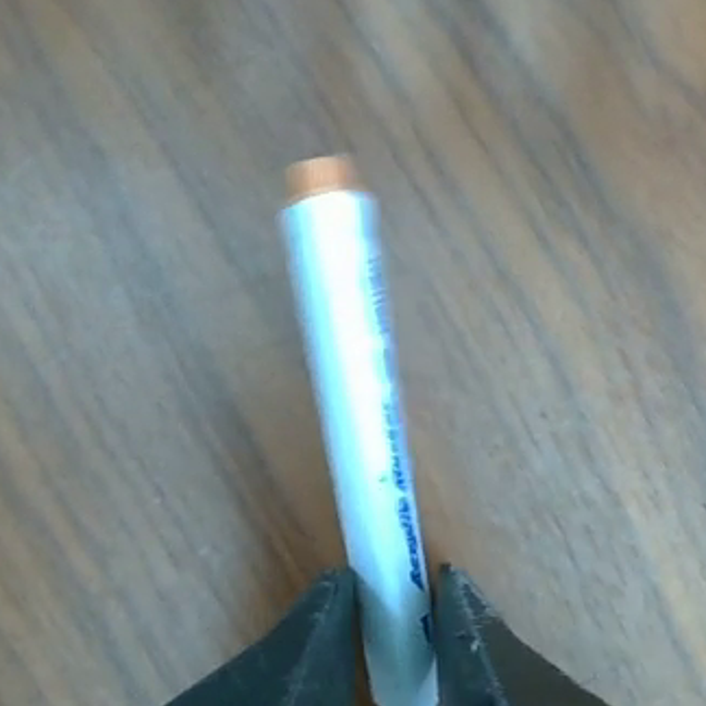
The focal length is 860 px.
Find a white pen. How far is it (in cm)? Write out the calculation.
Position in the image: (325, 221)
Endpoints: (334, 490), (410, 479)
Span in the image = √((410 − 334)² + (490 − 479)²) = 77 px
Actual span ≈ 1.2 cm
Distance = focal length × actual span ÷ span in the image = 860 × 1.2 ÷ 77 = 13.4 cm
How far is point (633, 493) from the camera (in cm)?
15.2
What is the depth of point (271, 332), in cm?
14.6
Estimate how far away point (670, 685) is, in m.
0.16
